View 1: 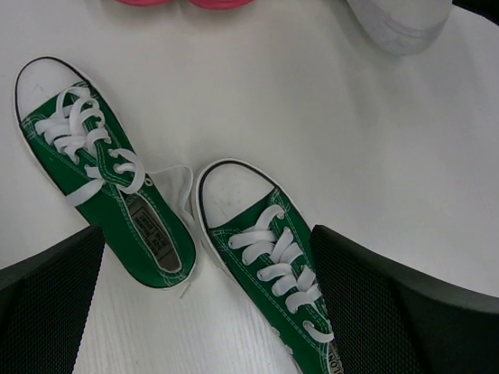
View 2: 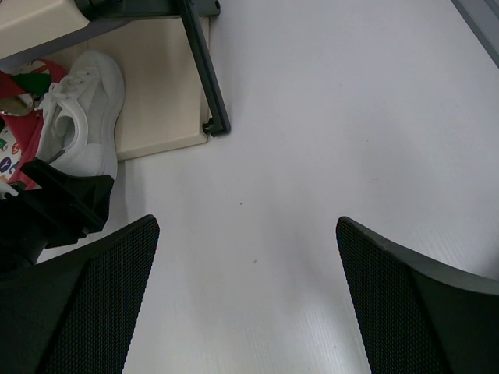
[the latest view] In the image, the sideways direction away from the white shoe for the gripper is right.
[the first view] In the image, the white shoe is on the right.
